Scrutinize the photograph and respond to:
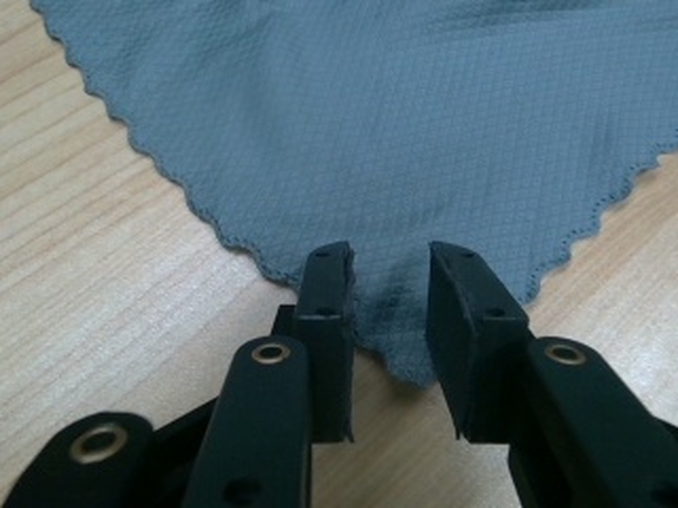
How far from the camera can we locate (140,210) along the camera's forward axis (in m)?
0.12

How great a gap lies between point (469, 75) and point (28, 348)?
0.460 feet

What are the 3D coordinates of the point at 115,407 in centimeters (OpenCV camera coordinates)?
(-5.1, 3.5, 10.6)

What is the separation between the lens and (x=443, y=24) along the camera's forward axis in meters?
0.14

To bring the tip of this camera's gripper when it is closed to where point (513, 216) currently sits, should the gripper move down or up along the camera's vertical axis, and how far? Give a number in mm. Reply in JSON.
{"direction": "up", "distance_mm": 17}

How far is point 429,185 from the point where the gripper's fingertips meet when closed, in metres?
0.03

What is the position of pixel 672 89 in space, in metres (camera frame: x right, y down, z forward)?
(0.100, -0.049, 0.136)

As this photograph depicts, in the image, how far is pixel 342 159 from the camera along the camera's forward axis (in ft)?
0.42

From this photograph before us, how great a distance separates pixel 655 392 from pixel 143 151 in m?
0.14

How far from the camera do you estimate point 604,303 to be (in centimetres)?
11.3

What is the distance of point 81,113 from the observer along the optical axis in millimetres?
135

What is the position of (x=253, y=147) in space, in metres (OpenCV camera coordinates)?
(-0.024, -0.030, 0.130)

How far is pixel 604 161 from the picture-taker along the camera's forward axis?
0.416ft

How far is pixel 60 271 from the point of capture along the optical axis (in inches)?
4.63

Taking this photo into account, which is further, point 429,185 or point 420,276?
point 429,185

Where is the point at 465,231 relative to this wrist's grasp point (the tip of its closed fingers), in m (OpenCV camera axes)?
(0.021, -0.013, 0.006)

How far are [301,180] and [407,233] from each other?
33mm

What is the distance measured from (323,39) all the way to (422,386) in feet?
0.35

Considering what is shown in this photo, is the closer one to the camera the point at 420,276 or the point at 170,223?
the point at 420,276

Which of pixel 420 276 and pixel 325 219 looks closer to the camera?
pixel 420 276

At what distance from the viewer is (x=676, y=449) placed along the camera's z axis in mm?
49

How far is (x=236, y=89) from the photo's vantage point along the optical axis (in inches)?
5.42

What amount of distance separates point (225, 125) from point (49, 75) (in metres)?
0.06

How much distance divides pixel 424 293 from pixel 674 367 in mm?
64

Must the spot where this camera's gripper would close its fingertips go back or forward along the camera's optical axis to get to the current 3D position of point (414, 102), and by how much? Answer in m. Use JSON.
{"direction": "forward", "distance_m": 0.022}
